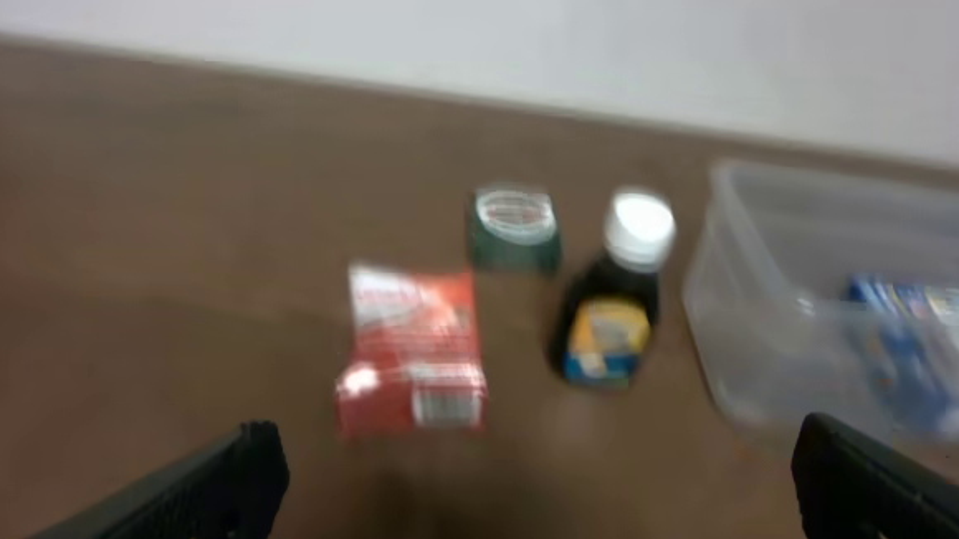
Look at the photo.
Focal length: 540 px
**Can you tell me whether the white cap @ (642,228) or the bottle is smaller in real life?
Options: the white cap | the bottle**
the white cap

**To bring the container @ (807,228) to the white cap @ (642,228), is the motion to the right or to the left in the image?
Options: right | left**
left

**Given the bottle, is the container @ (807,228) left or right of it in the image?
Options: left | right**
right

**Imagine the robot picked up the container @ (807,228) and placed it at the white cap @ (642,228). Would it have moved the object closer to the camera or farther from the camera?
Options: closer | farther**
closer

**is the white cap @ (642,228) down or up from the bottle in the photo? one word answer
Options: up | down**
up

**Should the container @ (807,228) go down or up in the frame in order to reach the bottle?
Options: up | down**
down

